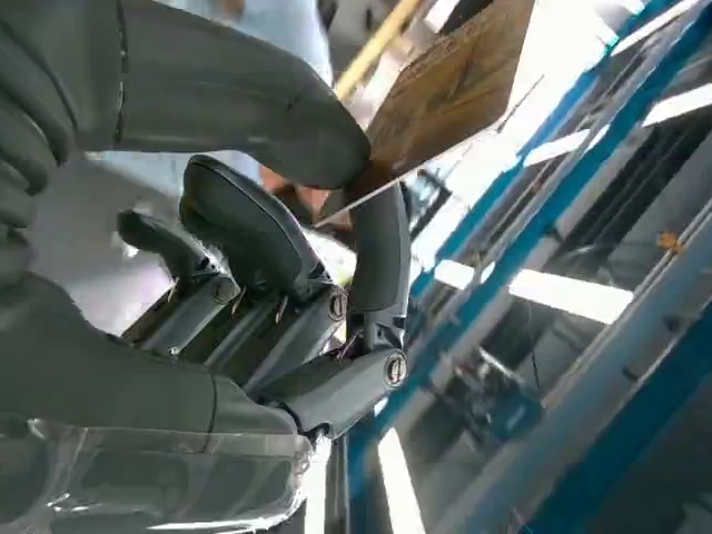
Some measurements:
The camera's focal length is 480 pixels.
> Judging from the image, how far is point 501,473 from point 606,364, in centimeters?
about 63.6cm
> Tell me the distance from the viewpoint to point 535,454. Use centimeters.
about 199.3cm
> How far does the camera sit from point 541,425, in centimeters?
about 196.0cm
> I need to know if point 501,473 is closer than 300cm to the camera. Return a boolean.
true
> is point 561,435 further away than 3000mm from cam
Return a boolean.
false
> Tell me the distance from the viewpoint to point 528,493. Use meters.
about 2.045m
